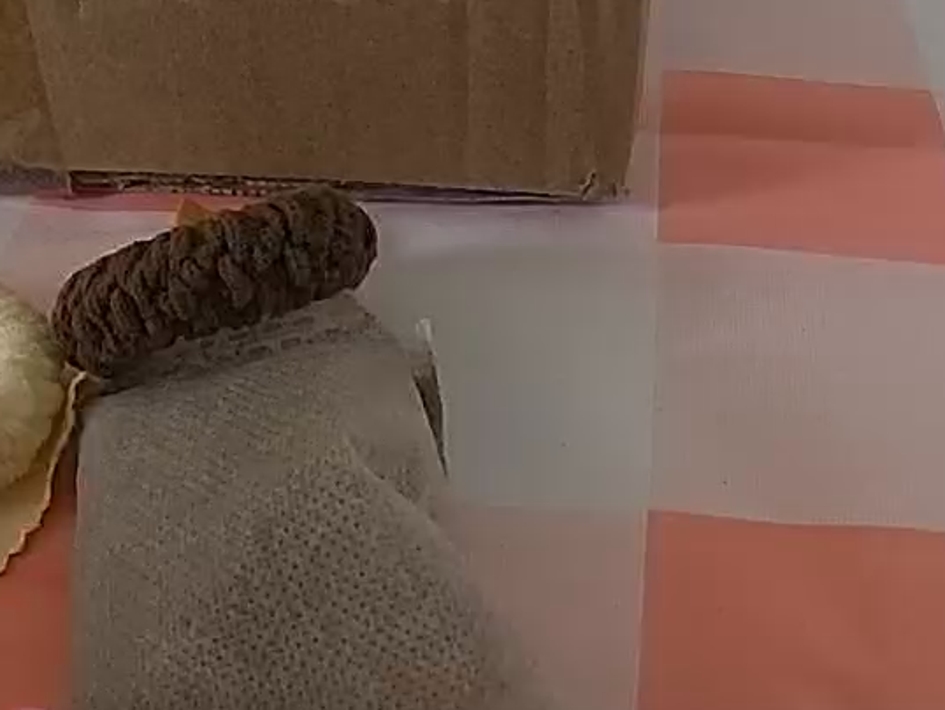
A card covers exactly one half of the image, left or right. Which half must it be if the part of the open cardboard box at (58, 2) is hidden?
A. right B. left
B.
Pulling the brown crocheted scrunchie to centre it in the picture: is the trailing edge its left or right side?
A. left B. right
A.
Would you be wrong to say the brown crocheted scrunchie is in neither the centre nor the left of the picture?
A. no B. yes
B.
